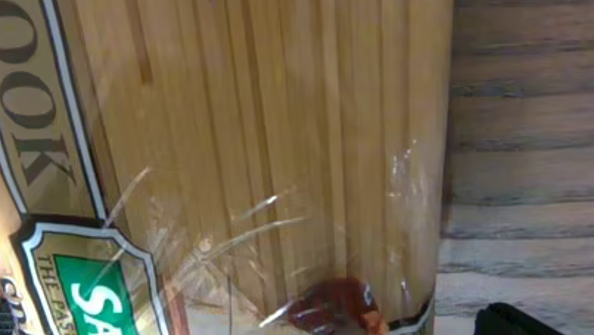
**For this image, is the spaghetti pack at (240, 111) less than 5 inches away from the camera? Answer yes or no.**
yes

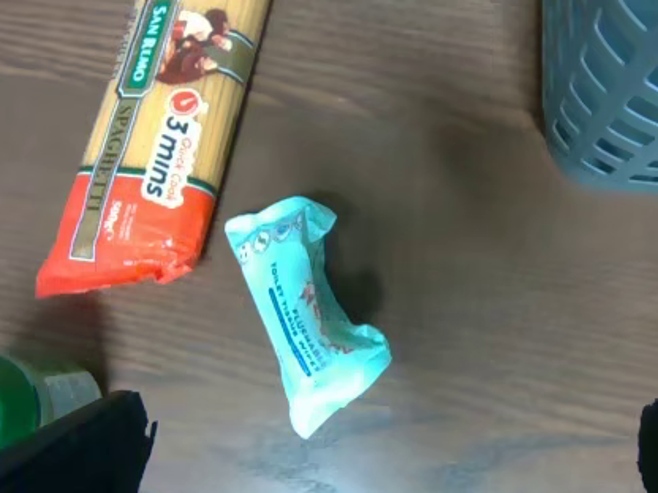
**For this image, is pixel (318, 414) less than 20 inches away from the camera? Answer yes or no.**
yes

